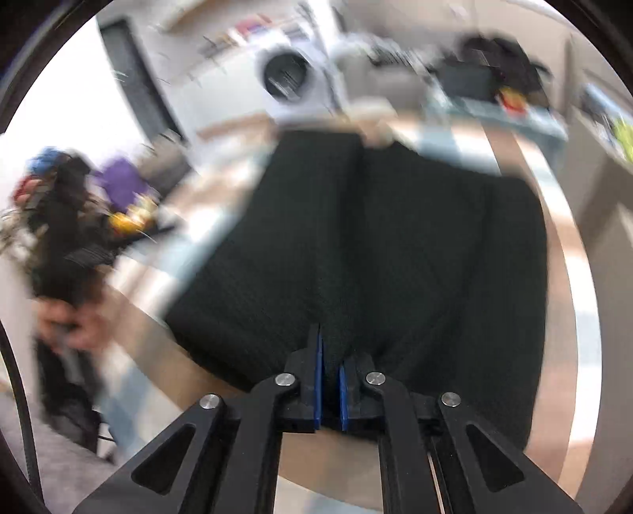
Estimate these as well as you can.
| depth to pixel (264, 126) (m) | 2.164 |
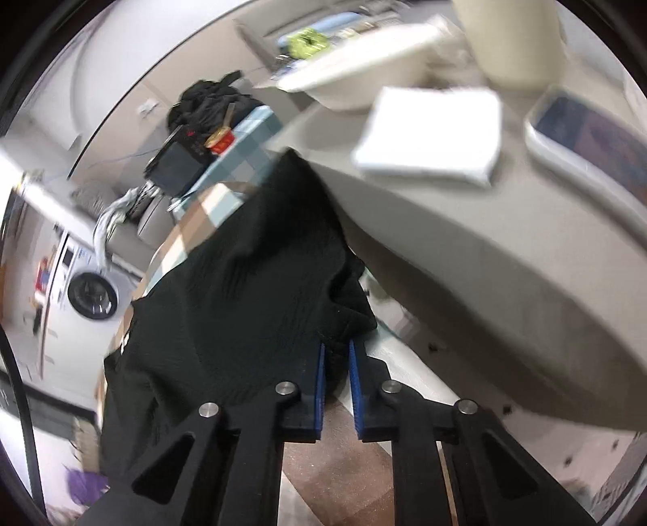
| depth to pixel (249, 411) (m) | 0.066 |
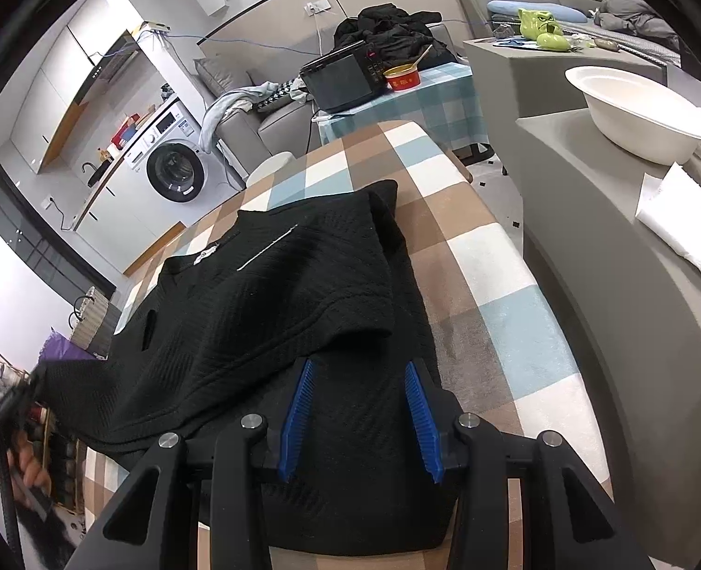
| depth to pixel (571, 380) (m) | 0.118 |
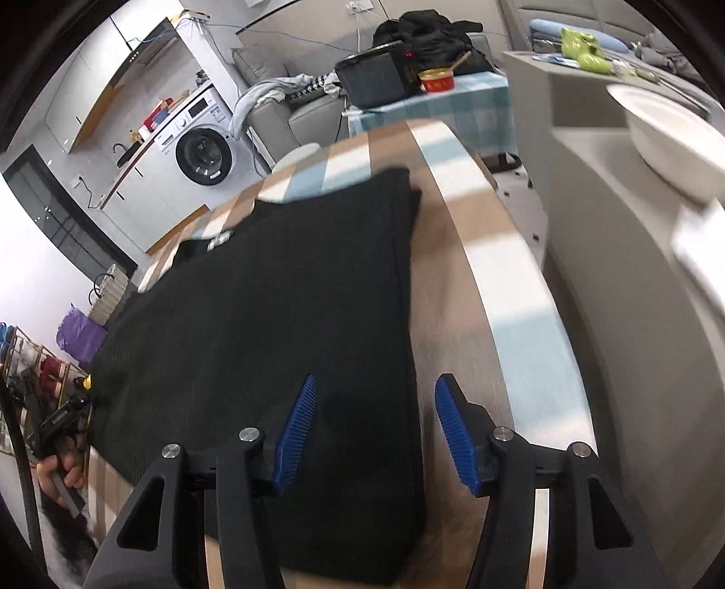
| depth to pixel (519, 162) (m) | 0.882 |
